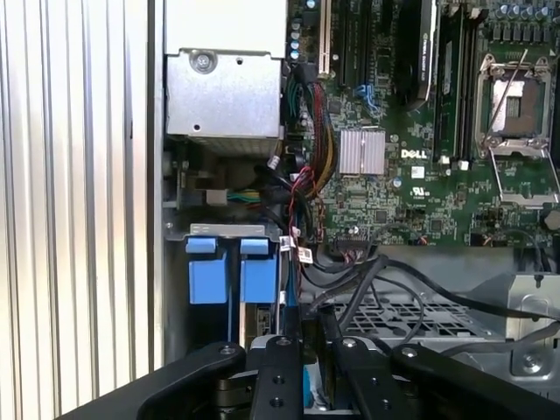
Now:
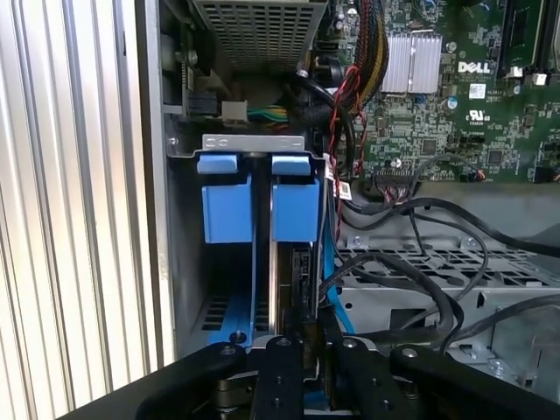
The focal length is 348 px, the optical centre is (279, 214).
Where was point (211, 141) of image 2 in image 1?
[196, 228]
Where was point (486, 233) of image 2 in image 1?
[433, 289]
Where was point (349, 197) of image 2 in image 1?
[310, 261]
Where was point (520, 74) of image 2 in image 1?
[447, 162]
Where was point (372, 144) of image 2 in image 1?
[333, 214]
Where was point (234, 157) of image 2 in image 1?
[214, 240]
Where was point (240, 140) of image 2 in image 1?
[217, 228]
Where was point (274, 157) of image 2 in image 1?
[242, 240]
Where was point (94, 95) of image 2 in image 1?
[103, 171]
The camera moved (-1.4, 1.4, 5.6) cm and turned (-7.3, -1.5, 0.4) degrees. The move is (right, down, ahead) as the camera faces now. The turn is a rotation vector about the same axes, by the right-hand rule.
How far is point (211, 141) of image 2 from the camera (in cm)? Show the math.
In image 1: (196, 228)
Lens distortion: small
With the camera's turn undone = (196, 228) rotated by (7.3, 1.5, -0.4) degrees = (205, 184)
Parallax in y = 184 − 141 = 43 px
Pixels from centre = 184 − 214 = -30 px
Depth = (focal length × move down − pixels from centre × move ahead) / parallax = (348 × 1.4 − (-30) × 5.6) / 43 = (487.2 − (-168)) / 43 = 655.2 / 43 = 15.2 cm
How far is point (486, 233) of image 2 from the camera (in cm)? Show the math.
In image 1: (433, 289)
Lens distortion: small
With the camera's turn undone = (433, 289) rotated by (7.3, 1.5, -0.4) degrees = (441, 243)
Parallax in x = 441 − 486 = -45 px
Pixels from centre = 441 − 279 = 162 px
Depth = (focal length × move right − pixels from centre × move ahead) / parallax = (348 × (-1.4) − 162 × 5.6) / (-45) = (-487.2 − 907.2) / (-45) = -1394.4 / (-45) = 31.0 cm
